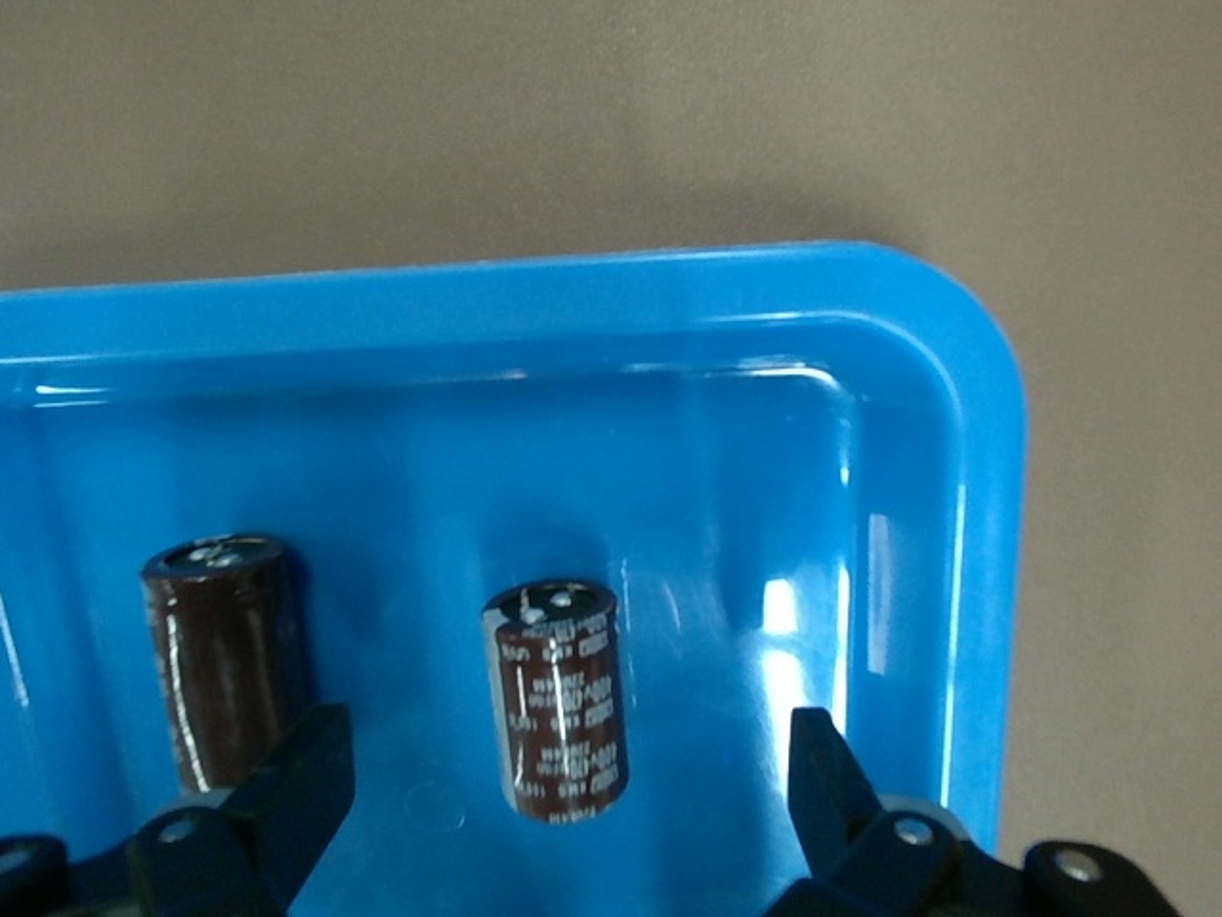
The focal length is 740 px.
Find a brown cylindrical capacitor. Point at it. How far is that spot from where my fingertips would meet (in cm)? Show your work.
Where the fingertips would meet: at (570, 746), depth ≈ 16.4 cm
Brown cylindrical capacitor: at (548, 631), depth ≈ 15.1 cm
Forward = object depth − fingertip depth = 15.1 − 16.4 = -1.3 cm
Right of the fingertips ≈ -0.4 cm
Down from the fingertips ≈ -2.9 cm
Distance = √(forward² + right² + down²) = √((-1.3)² + (-0.4)² + (-2.9)²) = 3.2 cm
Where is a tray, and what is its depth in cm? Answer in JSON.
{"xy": [766, 440], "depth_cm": 16.9}
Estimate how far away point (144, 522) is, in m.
0.182
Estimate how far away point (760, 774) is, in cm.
18.9
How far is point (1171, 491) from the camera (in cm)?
16.8
